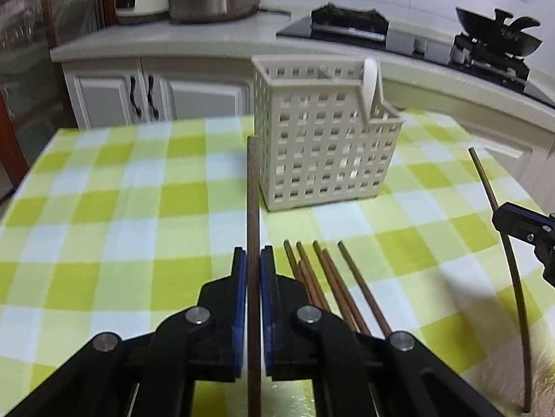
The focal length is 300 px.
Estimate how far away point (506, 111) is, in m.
0.471
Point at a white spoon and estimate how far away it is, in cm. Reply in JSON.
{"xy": [372, 82], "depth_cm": 30.8}
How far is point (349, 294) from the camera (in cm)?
24.2
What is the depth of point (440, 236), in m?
0.296
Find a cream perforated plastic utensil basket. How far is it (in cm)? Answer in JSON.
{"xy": [323, 149], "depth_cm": 28.6}
